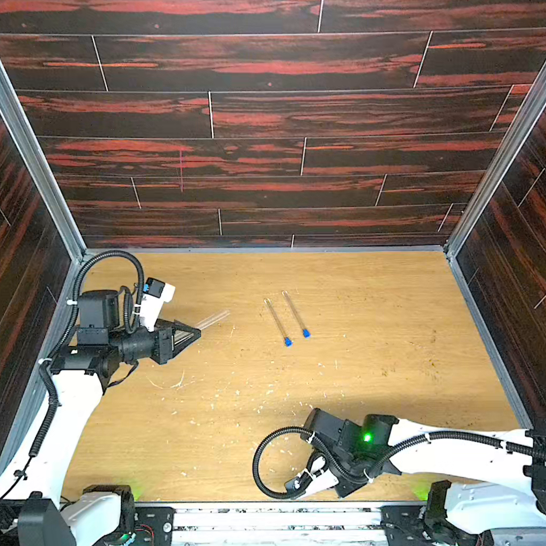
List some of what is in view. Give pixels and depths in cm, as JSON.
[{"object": "clear test tube", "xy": [267, 302], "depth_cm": 108.2}, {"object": "clear glass test tube", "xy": [284, 294], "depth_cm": 110.1}]
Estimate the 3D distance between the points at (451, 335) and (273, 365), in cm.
47.7
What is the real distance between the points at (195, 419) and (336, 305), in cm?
48.5
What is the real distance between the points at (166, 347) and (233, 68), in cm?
58.9
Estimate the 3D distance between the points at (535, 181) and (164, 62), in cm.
86.9
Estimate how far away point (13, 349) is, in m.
0.906
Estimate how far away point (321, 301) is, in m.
1.105
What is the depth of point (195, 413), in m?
0.904
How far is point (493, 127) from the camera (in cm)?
94.2
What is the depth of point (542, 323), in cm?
88.0
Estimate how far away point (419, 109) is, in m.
0.906
